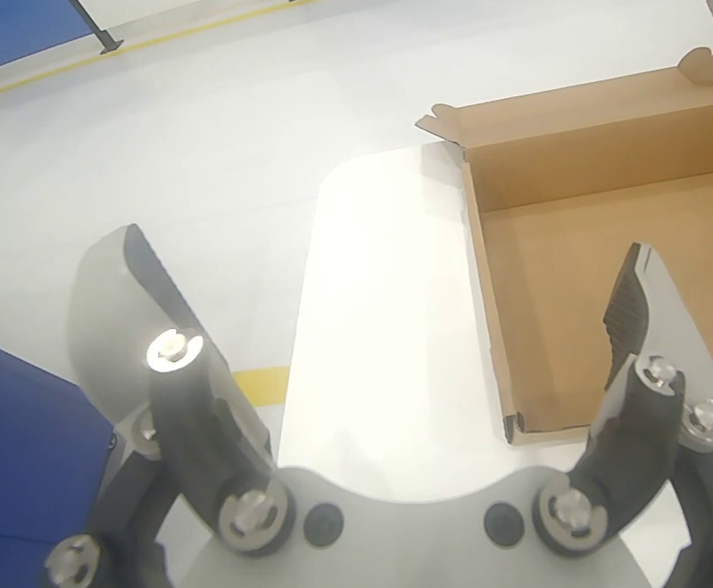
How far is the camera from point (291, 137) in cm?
186.5

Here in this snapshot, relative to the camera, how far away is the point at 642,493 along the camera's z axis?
0.064 m

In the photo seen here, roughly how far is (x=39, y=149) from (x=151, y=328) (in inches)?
126.00

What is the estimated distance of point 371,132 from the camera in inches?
67.40

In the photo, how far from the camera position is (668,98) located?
327 millimetres

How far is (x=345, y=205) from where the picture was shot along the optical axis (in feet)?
1.503

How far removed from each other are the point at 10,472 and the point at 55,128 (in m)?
2.453

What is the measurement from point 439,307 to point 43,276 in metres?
2.028

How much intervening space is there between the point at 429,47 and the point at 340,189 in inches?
72.52

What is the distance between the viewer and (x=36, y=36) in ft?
10.681

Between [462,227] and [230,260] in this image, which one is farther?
[230,260]

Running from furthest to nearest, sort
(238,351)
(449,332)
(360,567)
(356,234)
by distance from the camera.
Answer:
(238,351)
(356,234)
(449,332)
(360,567)

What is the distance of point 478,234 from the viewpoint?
29.8 centimetres

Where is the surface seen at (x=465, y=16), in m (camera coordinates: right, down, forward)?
(0.548, -1.437, 1.972)

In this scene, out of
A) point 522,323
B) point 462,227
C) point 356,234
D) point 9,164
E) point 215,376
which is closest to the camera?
point 215,376

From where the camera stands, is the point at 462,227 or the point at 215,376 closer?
the point at 215,376

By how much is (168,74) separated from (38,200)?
1.053 metres

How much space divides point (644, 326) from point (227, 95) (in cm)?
253.8

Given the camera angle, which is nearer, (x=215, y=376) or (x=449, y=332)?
(x=215, y=376)

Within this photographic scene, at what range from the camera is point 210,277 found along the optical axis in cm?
157.6

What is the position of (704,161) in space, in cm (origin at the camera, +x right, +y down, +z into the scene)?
(31.1, -11.5, 32.3)

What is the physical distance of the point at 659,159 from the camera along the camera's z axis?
0.329 m

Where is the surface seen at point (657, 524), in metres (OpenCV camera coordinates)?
(0.173, 0.136, 0.237)
